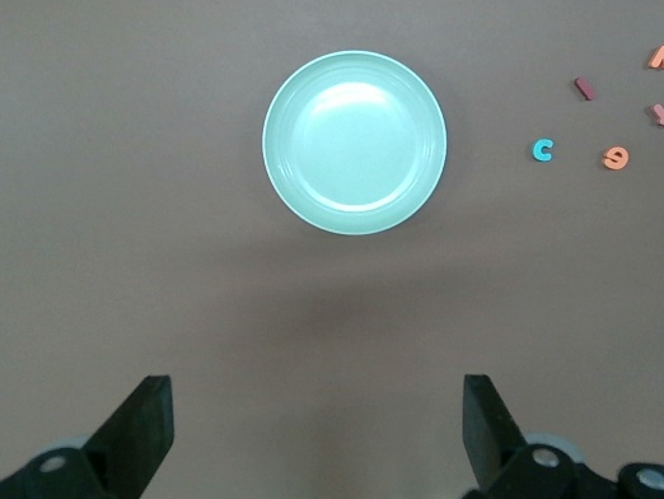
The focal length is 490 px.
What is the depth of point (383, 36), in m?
0.537
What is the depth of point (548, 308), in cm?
58.6
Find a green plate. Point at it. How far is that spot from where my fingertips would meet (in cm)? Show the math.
Where the fingertips would meet: pixel (319, 385), depth ≈ 16.4 cm
Green plate: pixel (355, 141), depth ≈ 54.9 cm
Ahead = object depth - fingertip depth = 54.9 - 16.4 = 38.5 cm
Right of the fingertips ≈ 1.6 cm
Down from the fingertips ≈ -12.6 cm
Total distance = sqrt(ahead^2 + right^2 + down^2) = sqrt(38.5^2 + 1.6^2 + (-12.6)^2) = 40.5 cm
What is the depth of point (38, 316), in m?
0.590
